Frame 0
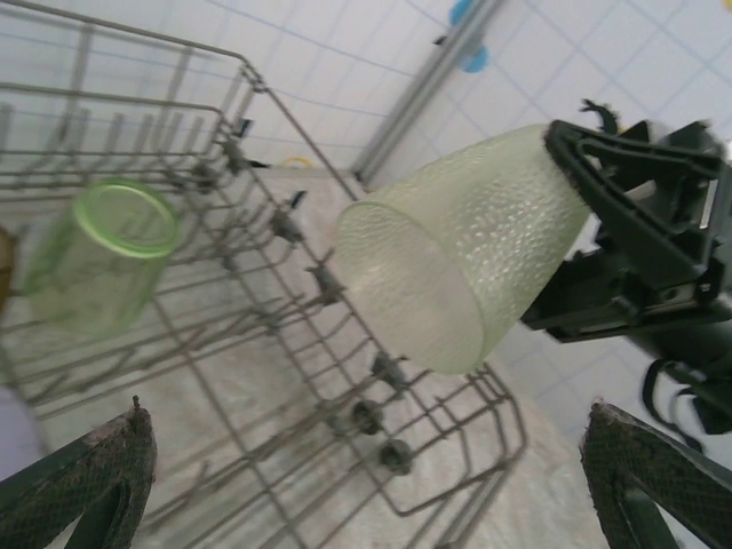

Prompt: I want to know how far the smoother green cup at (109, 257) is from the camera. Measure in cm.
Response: about 27.3 centimetres

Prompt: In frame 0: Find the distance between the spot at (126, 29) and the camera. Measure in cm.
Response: about 39.7 centimetres

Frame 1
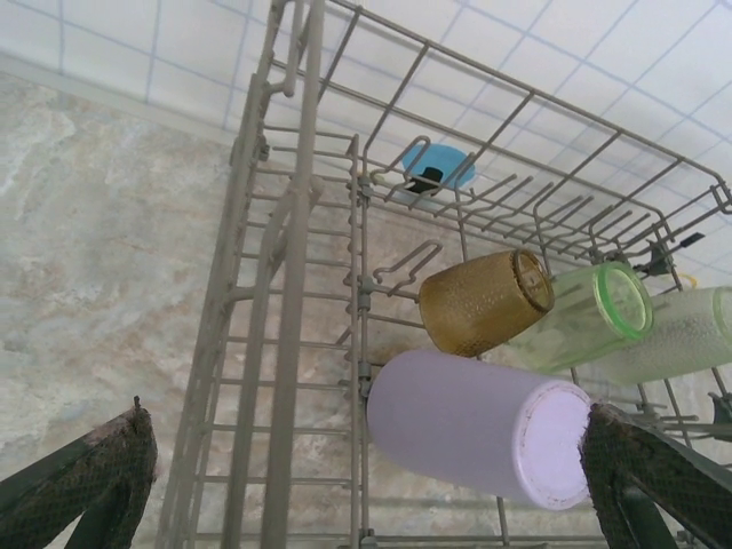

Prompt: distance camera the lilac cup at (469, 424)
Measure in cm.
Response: about 22.7 centimetres

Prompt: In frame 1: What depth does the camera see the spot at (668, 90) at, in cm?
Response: about 42.6 centimetres

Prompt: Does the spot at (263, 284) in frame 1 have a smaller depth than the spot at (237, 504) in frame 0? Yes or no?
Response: yes

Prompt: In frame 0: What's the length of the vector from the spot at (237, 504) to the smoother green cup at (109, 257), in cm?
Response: about 20.7 centimetres

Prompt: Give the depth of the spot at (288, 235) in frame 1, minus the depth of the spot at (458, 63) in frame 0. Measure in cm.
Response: -60.8 centimetres

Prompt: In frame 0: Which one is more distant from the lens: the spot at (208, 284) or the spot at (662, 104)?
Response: the spot at (662, 104)

